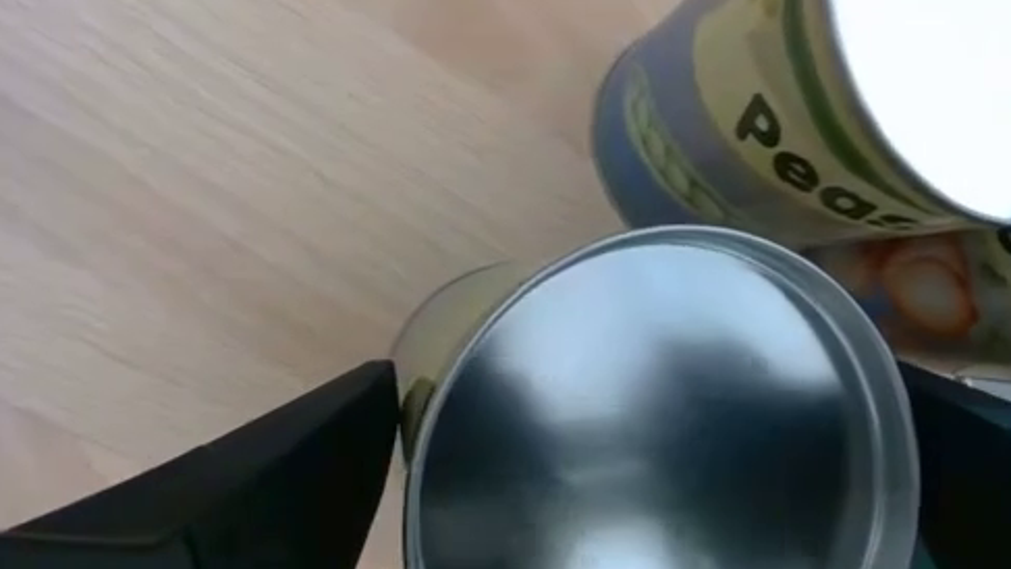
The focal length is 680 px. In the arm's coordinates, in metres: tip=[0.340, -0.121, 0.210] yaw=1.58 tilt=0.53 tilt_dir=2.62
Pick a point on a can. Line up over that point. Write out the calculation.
Can: at (646, 443)
Going straight down, the gripper lands at: (646, 382)
Error right in the image ≈ -0.006 m
Error up in the image ≈ -0.007 m
Image right, in the arm's axes = (cos(yaw), sin(yaw)) = (cos(1.58), sin(1.58)) = (-0.009, 1.000)
Image up, in the arm's axes = (-sin(yaw), cos(yaw)) = (-1.000, -0.009)
Move = error right × image right + error up × image up = -0.006 × (-0.009, 1.000) + (-0.007) × (-1.000, -0.009) = (0.007, -0.006) m
New position = tip + move = (0.340, -0.121) + (0.007, -0.006) = (0.347, -0.127) m
Length of the move = √(0.007² + (-0.006)²) = 0.009 m
Lined up already (within 0.02 m)? 0.009 < 0.02, so yes
